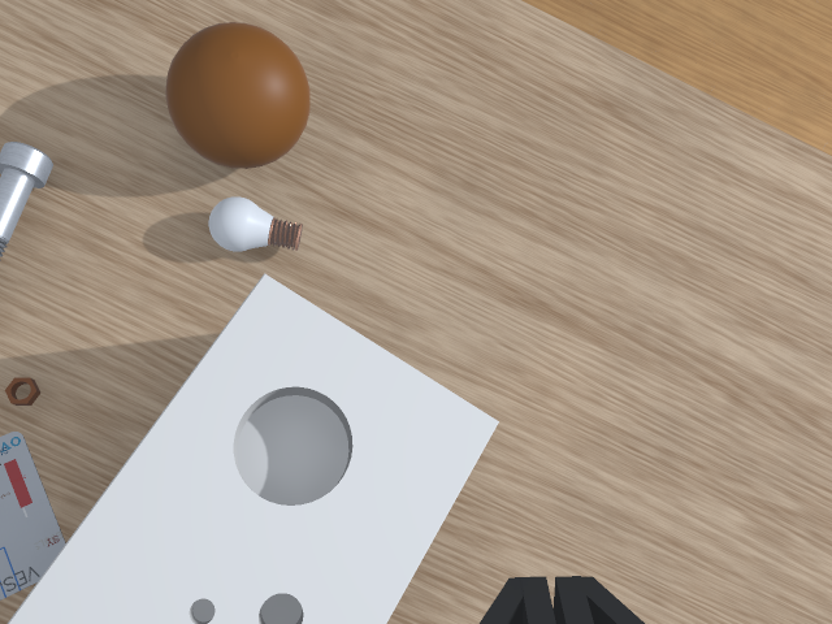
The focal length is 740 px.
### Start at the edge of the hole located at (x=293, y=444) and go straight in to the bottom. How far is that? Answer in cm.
Approximately 1.6cm

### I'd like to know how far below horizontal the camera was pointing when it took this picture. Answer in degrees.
Approximately 72 deg

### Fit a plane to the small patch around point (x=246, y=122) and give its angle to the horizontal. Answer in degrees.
Approximately 50 deg

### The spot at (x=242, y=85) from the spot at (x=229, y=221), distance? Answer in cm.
Approximately 5.2cm

